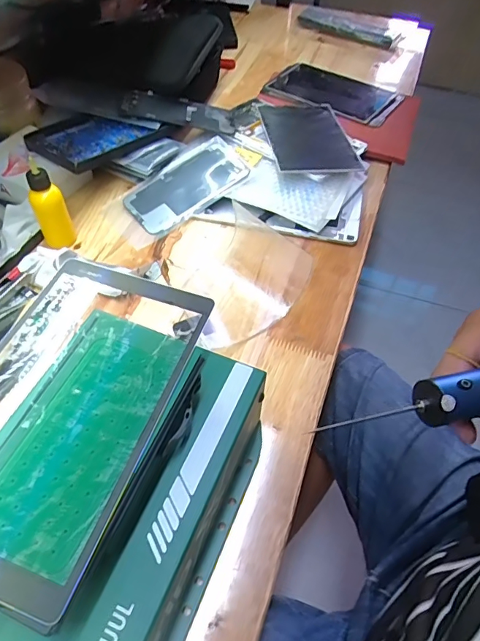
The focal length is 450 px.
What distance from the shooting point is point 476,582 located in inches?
13.10

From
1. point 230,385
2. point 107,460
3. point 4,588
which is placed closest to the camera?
point 4,588

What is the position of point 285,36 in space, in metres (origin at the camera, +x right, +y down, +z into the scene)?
(0.081, -0.515, 0.841)

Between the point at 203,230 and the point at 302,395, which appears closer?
the point at 302,395

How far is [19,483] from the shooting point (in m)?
0.235

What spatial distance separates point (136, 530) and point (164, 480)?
33mm

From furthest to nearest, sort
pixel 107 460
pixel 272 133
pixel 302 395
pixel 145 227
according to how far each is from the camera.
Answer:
pixel 272 133 > pixel 145 227 > pixel 302 395 > pixel 107 460

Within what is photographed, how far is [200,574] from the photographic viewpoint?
1.070ft

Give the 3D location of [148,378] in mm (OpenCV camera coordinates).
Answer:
(-57, 36, 278)

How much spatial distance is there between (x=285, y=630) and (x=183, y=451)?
295 mm

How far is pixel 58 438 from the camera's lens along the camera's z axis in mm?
251

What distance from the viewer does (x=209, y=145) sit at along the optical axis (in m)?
0.604

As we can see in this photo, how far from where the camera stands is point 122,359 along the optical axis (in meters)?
0.285

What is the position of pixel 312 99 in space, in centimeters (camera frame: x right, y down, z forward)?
(10.8, -33.3, 69.7)

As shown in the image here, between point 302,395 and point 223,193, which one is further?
point 223,193

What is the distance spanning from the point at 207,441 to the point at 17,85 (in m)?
0.542

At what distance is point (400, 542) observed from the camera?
1.640 feet

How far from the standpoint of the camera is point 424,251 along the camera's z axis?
1875 millimetres

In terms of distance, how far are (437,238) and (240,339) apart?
1.628 meters

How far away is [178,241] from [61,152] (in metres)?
0.176

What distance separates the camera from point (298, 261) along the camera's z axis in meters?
0.446

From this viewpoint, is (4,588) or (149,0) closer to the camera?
(4,588)

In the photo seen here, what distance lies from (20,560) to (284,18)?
93.0 centimetres
